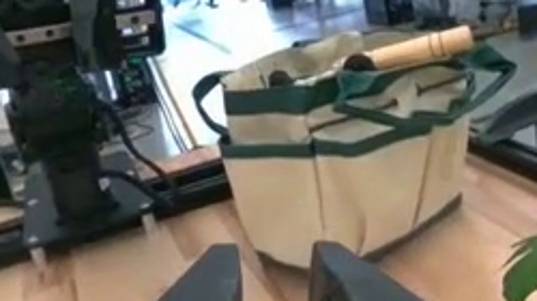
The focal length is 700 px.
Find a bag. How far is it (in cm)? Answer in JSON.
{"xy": [344, 140], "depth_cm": 45.2}
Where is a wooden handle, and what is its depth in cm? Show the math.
Pixel: (430, 48)
Edges: (374, 62), (472, 37)
Size in the image = √((472 - 374)² + (62 - 37)²) = 101 px
Actual size ≈ 7.4 cm
Distance from the camera = focal length × actual size / size in the image = 700 × 7.4 / 101 = 51.3 cm
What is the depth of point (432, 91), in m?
0.50
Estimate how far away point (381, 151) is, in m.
0.46
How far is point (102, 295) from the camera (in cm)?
56.0
